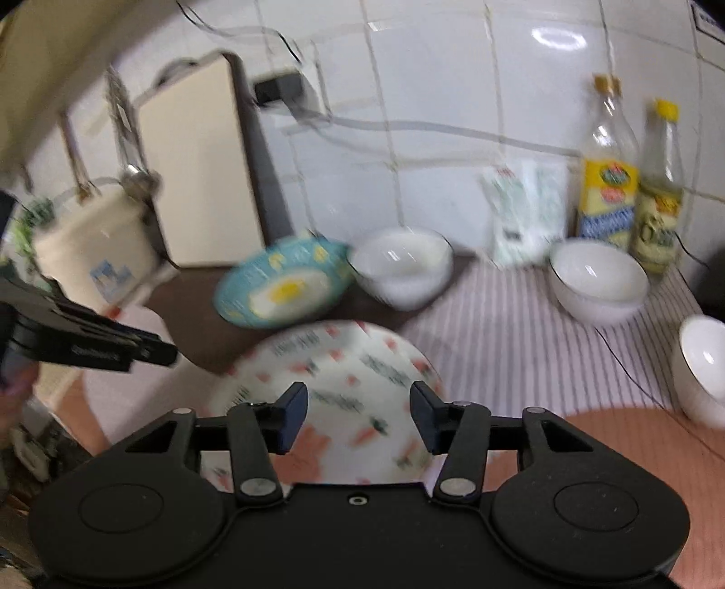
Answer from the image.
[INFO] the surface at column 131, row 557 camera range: 3.2 cm
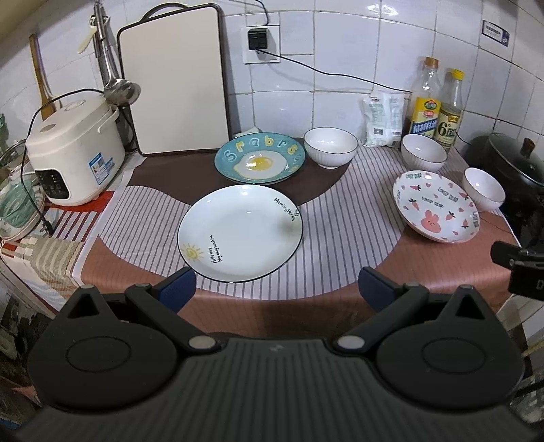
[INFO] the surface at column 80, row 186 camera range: 43.9 cm
